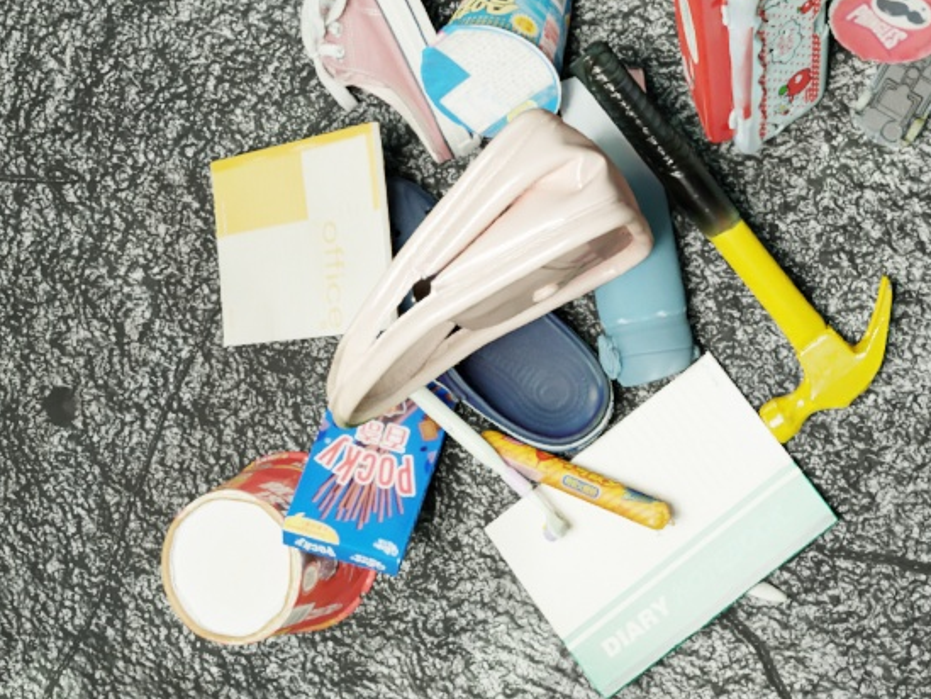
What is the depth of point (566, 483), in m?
1.085
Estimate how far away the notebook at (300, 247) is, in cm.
113.3
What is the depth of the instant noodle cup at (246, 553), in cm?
113.4
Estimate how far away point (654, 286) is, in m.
1.059
